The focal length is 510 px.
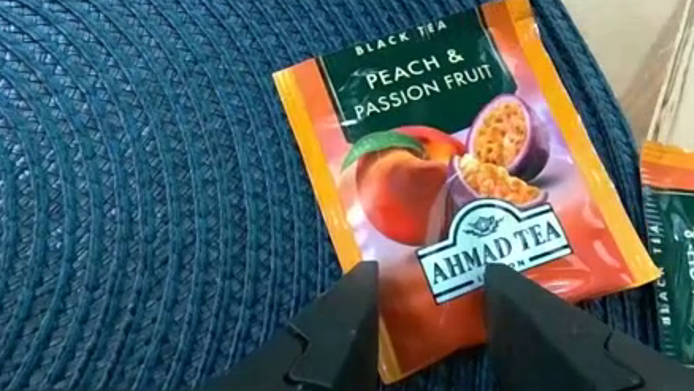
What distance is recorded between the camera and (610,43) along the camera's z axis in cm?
13.4

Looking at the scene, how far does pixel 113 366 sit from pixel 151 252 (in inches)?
0.90

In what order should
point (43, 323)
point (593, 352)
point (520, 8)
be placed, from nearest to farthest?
point (593, 352) < point (43, 323) < point (520, 8)

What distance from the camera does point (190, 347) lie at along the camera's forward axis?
0.10 metres

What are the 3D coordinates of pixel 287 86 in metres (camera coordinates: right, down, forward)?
(-0.014, -0.026, 0.122)

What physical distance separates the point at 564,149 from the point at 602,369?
64mm

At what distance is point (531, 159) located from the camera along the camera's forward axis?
0.369 ft

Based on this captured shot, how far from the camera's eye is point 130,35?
0.12 meters

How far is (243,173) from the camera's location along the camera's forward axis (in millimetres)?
116

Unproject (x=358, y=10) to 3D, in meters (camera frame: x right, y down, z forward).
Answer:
(0.003, -0.047, 0.131)

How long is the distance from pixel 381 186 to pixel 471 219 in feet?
0.07

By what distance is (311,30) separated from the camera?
0.422ft

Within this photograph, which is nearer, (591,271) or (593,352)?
(593,352)

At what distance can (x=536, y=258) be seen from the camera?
0.11 metres

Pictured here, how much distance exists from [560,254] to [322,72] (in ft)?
0.22

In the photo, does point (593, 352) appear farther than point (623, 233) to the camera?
No

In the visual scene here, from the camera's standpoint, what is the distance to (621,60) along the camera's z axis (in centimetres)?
13.2
